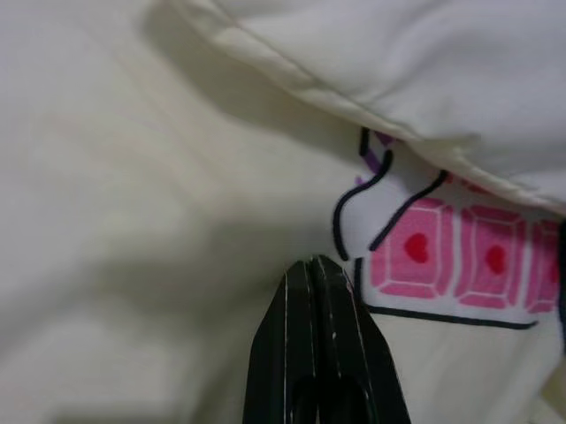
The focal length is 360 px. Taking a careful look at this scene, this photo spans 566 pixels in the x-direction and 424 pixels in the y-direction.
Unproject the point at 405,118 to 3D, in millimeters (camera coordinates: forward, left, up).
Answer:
(86, -28, 22)

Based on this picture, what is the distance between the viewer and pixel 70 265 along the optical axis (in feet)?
0.28

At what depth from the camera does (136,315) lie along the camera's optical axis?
9.0 centimetres

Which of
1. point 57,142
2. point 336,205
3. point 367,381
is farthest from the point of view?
point 336,205

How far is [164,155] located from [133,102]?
15 mm

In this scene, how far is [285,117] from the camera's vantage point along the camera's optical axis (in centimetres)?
10.3

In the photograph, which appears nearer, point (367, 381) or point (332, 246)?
point (367, 381)

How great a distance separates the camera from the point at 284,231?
0.10m

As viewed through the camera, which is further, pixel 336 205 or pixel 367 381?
pixel 336 205

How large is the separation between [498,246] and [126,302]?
12.6 centimetres

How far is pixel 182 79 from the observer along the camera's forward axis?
9.4cm

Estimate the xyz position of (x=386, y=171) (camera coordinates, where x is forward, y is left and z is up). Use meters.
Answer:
(0.116, -0.032, 0.013)

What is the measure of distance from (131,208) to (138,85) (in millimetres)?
31

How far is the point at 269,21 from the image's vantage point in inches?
2.83

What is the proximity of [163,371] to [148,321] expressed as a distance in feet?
0.04

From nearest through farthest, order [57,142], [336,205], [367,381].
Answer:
[367,381]
[57,142]
[336,205]

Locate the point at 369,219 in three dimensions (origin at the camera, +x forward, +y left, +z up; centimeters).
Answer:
(11.6, -2.6, -0.3)

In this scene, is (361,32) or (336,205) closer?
(361,32)

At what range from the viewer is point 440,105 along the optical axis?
8.6cm

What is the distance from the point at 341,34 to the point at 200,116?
4.2 centimetres

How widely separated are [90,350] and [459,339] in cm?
12.0

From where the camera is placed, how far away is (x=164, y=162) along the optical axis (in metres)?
0.09

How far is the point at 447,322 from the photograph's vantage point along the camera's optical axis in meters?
0.13
